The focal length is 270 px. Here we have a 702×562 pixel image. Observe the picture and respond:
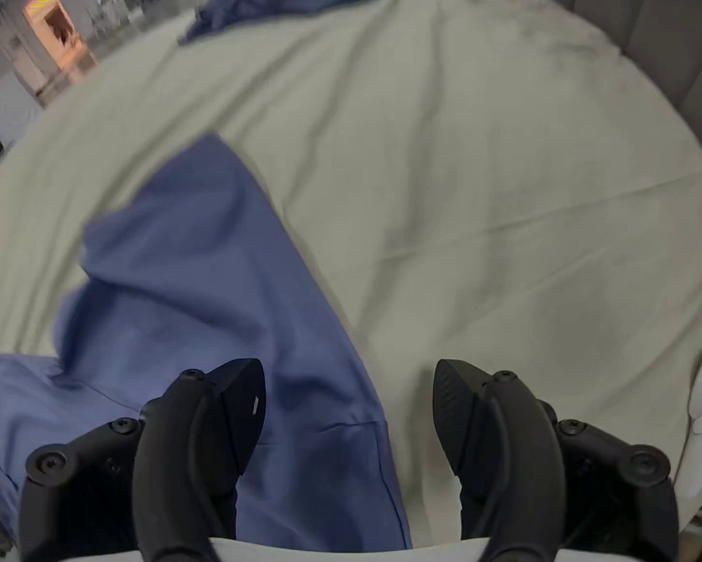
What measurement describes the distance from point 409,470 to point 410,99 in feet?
0.759

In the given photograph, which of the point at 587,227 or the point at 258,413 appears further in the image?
the point at 587,227

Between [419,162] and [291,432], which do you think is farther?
[419,162]

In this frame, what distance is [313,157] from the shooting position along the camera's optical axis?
0.160 meters

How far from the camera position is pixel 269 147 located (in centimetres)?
16.5

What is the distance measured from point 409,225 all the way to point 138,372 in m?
0.181

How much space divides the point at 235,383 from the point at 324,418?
4.7 cm

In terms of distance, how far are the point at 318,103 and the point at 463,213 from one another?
134mm

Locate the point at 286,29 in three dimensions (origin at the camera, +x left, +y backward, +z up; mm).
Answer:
(78, -229, 297)

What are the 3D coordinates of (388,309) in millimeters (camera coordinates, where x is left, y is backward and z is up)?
(-18, -130, -13)

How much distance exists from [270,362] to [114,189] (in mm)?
206

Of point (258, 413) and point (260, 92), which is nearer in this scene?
point (258, 413)

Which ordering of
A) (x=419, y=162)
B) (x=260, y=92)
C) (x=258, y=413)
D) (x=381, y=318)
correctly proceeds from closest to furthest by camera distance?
(x=258, y=413)
(x=381, y=318)
(x=419, y=162)
(x=260, y=92)

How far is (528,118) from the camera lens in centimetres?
16.1

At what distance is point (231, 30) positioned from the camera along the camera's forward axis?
0.251 metres

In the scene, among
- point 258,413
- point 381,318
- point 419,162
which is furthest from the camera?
point 419,162

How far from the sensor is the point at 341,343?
125 millimetres

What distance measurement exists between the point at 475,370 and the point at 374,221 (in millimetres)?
89

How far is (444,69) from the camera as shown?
0.600 ft

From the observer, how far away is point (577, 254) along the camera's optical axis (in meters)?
0.128

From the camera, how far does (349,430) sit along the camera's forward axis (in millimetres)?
115

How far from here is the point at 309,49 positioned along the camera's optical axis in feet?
0.675

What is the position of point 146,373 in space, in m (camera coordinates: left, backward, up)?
(0.120, -0.129, -0.059)
